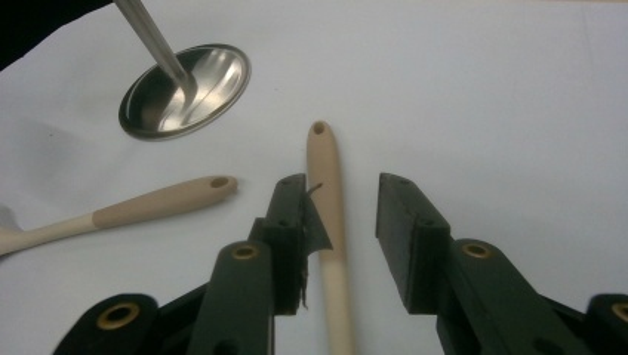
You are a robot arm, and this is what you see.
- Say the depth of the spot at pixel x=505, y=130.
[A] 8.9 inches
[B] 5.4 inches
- A
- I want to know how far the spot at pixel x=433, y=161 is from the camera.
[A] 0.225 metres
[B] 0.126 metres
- A
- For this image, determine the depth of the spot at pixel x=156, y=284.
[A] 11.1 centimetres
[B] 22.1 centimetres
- B
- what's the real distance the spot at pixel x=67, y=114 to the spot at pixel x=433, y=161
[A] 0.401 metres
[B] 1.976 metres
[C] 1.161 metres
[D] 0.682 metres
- A
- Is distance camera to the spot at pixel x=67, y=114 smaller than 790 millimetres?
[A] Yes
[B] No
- A
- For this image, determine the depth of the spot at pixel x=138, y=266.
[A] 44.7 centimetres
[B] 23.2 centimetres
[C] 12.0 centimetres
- B
